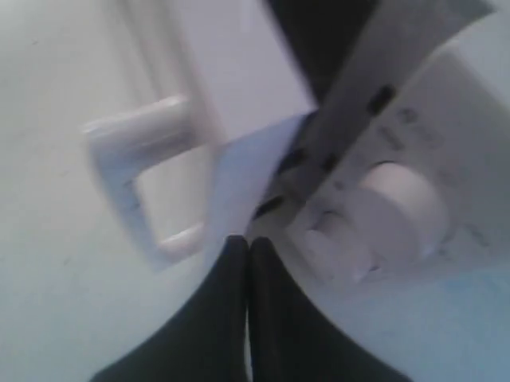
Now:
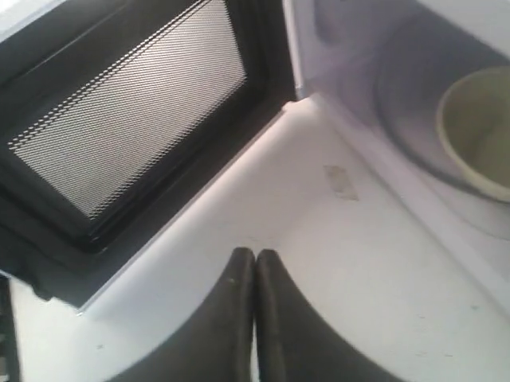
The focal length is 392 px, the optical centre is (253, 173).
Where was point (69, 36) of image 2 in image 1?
out of view
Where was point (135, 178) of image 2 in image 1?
out of view
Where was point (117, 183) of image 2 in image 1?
out of view
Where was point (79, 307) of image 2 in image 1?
out of view
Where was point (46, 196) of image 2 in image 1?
out of view
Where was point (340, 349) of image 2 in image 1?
on the gripper
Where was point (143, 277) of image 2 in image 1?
out of view
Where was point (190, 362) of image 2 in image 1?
on the gripper
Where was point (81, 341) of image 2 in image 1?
out of view
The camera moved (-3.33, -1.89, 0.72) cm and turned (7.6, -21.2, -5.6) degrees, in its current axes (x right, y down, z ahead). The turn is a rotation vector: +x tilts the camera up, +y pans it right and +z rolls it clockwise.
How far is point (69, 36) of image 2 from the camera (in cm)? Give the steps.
In image 1: out of view, so can't triangulate
Estimated depth ~ 28.2 cm
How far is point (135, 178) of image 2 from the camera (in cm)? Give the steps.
In image 1: out of view, so can't triangulate
Estimated depth ~ 41.6 cm
